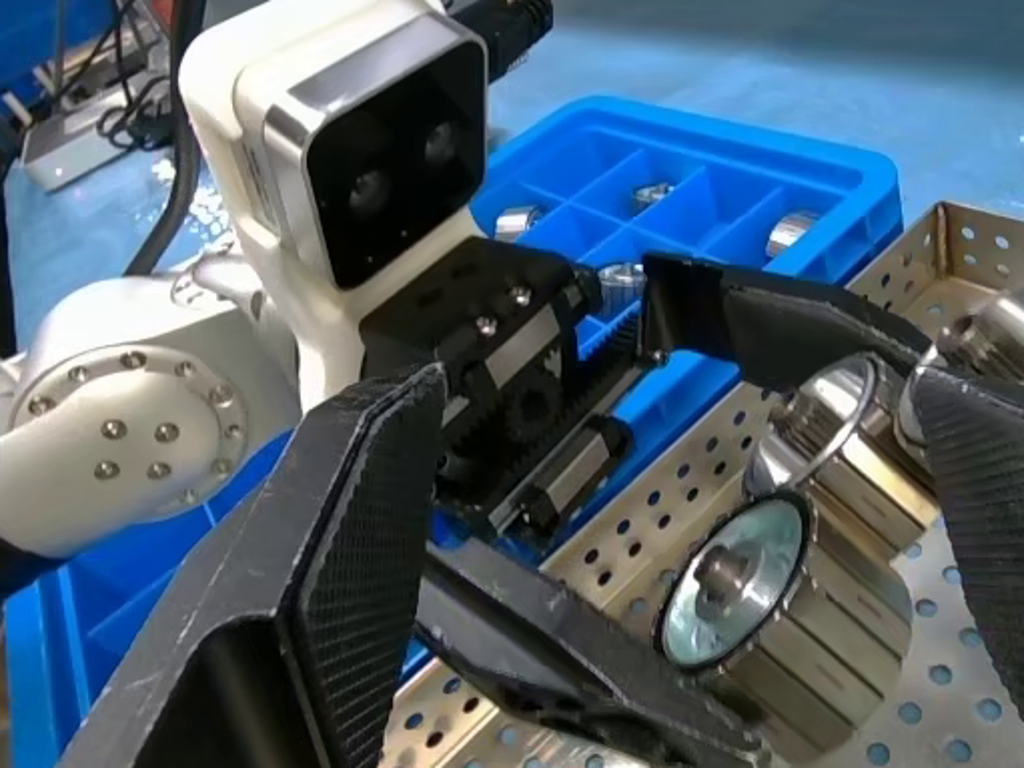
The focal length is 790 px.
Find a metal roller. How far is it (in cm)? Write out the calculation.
Position in the image: (786, 622)
Opposite edges: (724, 700), (858, 545)
Size in pixels = √((858 − 724)² + (700 − 545)²) = 205 px
Physical size ≈ 3.1 cm
Distance = focal length × physical size / size in pixels = 790 × 3.1 / 205 = 11.9 cm
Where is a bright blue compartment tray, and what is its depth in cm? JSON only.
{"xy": [576, 167], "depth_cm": 45.8}
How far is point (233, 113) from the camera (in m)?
0.13
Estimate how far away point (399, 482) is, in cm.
8.3
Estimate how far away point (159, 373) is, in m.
0.19
